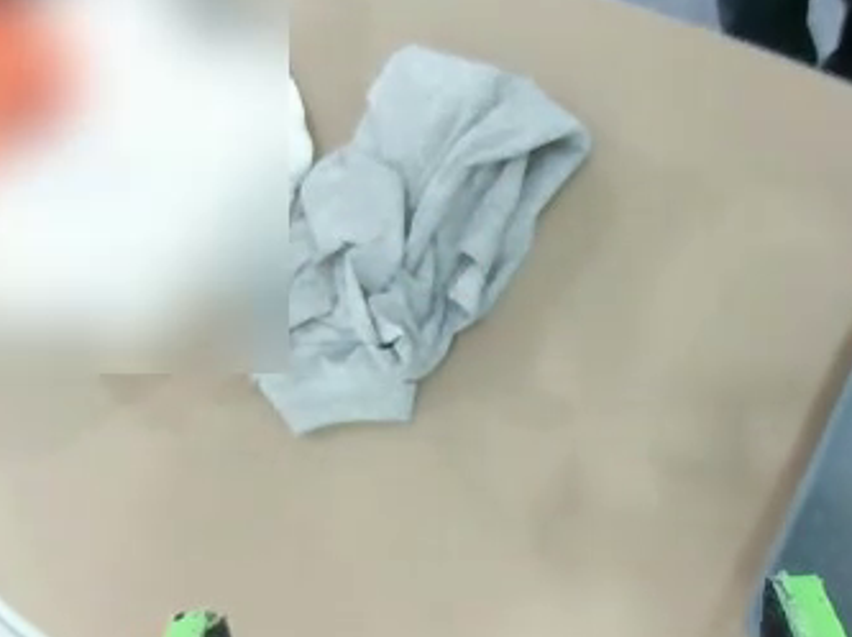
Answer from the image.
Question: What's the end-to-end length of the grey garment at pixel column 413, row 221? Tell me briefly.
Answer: My estimate is 26.5 centimetres.

